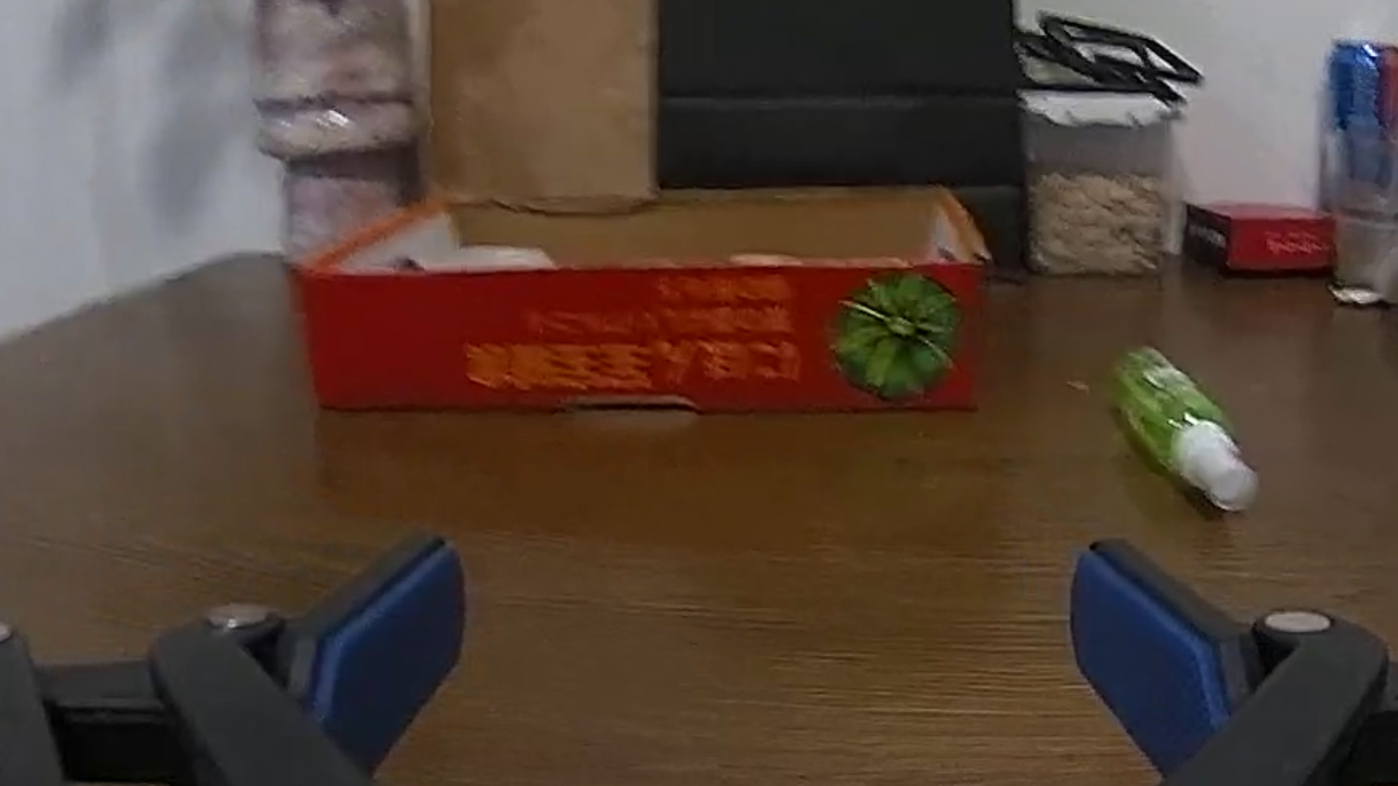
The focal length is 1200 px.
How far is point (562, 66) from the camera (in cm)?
87.4
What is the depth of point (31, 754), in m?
0.065
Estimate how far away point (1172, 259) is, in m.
0.839
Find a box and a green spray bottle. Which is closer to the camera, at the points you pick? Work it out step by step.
Box: at (719, 302), depth ≈ 53.0 cm
Green spray bottle: at (1174, 424), depth ≈ 43.8 cm
Comparison: 43.8 < 53.0
Answer: green spray bottle
